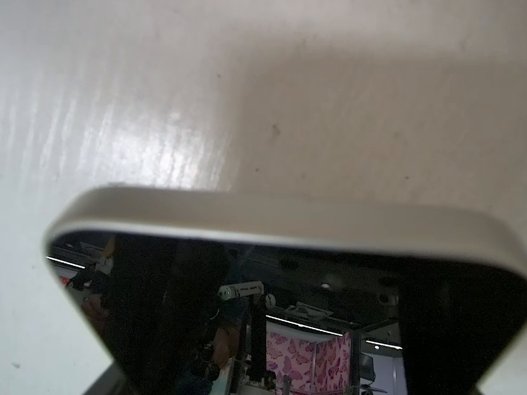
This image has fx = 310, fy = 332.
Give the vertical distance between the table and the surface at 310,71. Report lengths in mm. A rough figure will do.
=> 0
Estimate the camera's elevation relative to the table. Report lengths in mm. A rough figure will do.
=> 77
